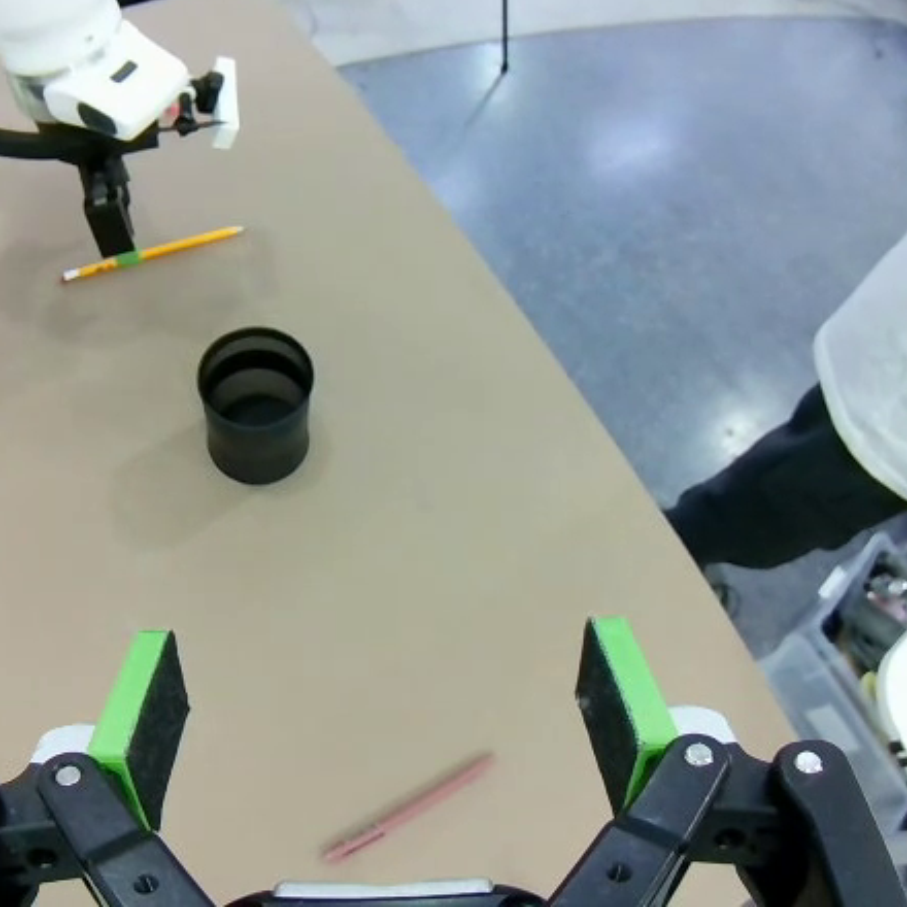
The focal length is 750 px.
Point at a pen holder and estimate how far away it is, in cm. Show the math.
Position in the image: (256, 376)
Endpoints: (255, 328), (255, 483)
Apparent size = 483 - 328 = 155 px
Actual size: about 12.0 cm
Depth = focal length * actual size / apparent size = 750 * 12.0 / 155 = 58.1 cm
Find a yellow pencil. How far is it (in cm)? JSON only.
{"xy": [229, 231], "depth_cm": 69.7}
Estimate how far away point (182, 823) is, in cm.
46.0
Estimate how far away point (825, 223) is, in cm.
228.5
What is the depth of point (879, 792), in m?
1.267
